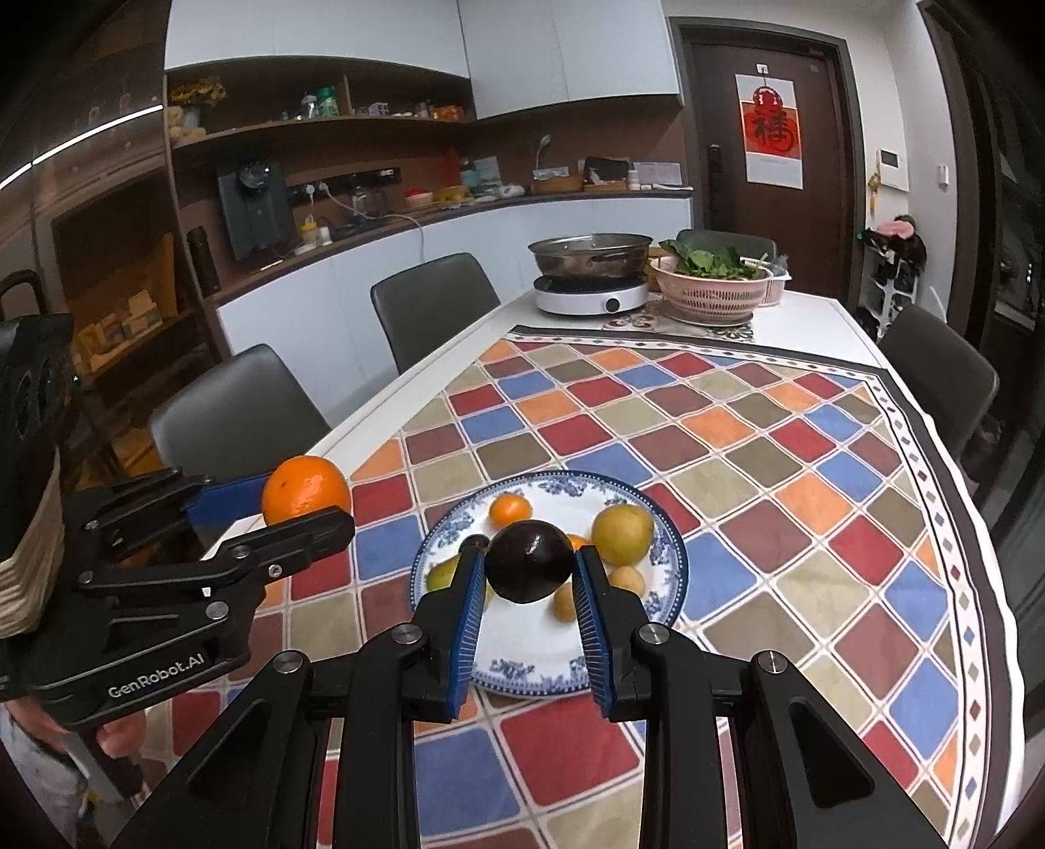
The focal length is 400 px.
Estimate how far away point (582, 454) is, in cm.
42.6
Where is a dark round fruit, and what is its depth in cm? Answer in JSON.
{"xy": [531, 555], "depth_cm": 11.3}
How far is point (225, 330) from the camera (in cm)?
73.0
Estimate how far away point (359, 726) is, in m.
0.051
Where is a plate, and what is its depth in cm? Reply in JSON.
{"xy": [528, 652], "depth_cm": 25.0}
